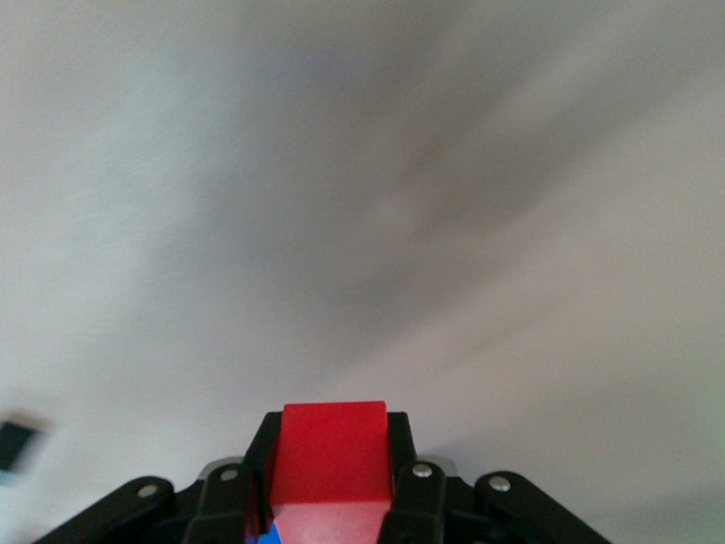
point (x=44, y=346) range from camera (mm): 293
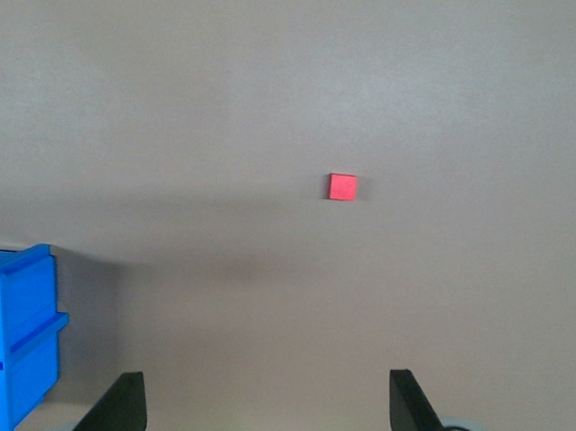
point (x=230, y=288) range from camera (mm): 667
